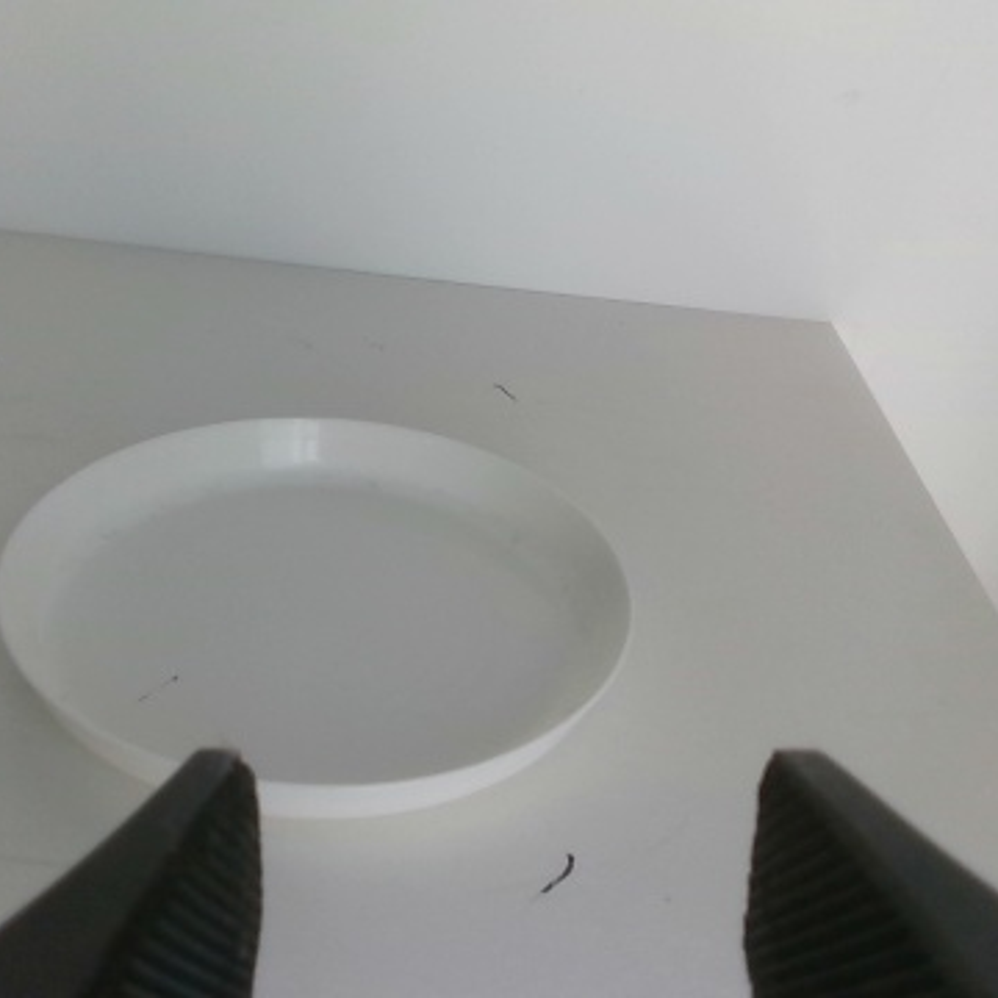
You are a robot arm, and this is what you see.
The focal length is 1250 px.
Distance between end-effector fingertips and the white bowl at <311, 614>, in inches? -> 10.7 inches
